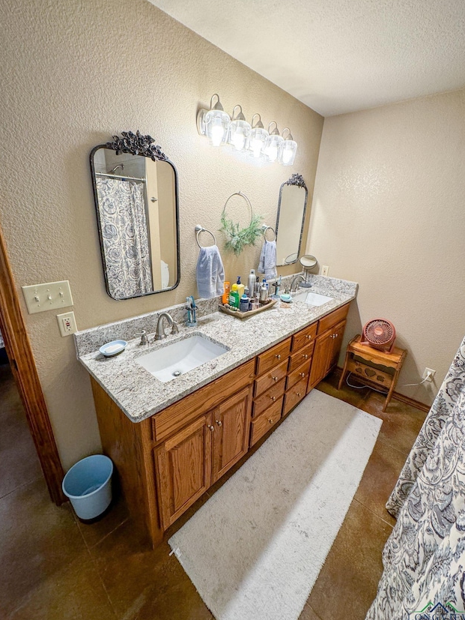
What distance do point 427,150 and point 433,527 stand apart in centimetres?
226

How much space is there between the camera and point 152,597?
1.09 metres

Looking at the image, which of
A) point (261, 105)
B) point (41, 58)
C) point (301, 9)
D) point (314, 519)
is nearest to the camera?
point (41, 58)

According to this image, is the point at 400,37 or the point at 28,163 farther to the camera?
the point at 400,37

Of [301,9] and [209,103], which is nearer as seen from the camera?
[301,9]

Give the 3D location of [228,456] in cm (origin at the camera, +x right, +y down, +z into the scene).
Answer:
(-2, 86, 150)

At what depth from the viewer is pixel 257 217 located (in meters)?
1.98

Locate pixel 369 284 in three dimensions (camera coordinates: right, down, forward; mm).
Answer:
(1245, -231, 2295)

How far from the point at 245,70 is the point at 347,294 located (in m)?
1.90

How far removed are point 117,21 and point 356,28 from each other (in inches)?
43.2

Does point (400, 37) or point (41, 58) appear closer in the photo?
point (41, 58)

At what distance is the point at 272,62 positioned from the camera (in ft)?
4.91

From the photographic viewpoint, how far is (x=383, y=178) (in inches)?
80.9

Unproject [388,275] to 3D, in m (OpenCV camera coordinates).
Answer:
(1.34, -0.30, 2.18)

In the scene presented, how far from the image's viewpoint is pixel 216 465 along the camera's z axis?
142 cm

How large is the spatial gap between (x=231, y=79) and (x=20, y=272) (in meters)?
1.58

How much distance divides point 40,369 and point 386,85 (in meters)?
2.66

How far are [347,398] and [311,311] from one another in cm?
100

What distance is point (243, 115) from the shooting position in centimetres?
152

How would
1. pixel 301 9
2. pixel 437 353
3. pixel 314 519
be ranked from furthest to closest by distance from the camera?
1. pixel 437 353
2. pixel 314 519
3. pixel 301 9

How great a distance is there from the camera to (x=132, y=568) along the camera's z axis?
1.18 m

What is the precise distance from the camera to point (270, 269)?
213 centimetres

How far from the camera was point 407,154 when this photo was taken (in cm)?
192
